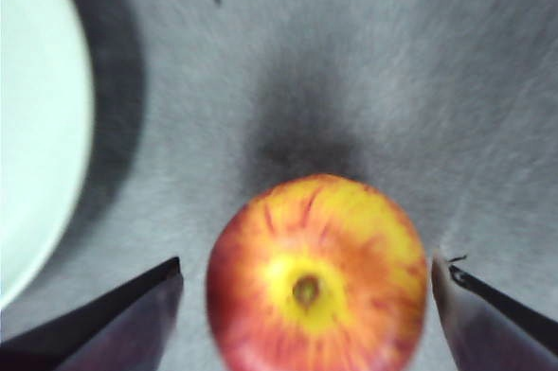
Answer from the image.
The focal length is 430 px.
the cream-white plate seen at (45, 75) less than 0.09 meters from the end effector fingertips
No.
